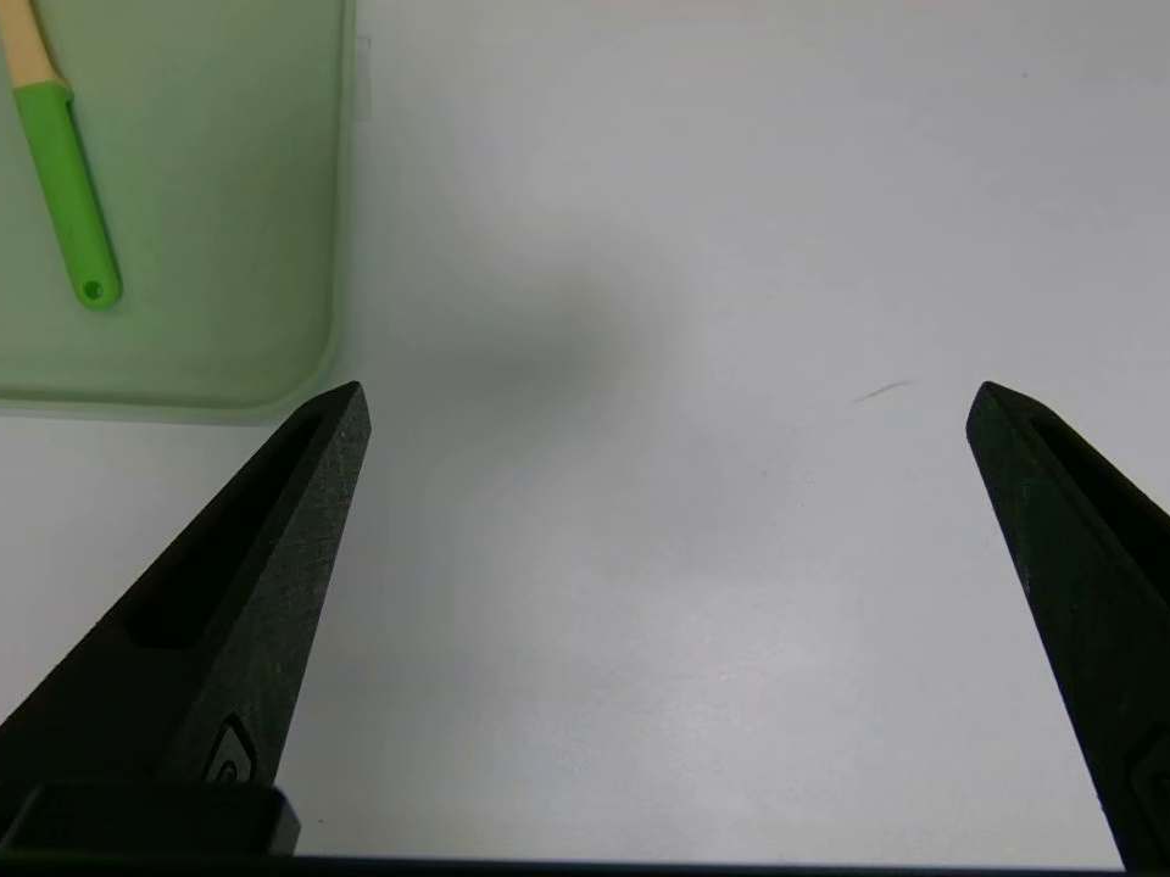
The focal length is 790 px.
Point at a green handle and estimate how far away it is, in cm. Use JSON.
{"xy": [46, 95], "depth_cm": 26.5}
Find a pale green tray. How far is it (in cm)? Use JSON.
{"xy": [209, 81], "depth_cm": 28.0}
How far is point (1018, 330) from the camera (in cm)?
29.8
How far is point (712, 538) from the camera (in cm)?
29.2
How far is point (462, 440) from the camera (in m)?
0.287
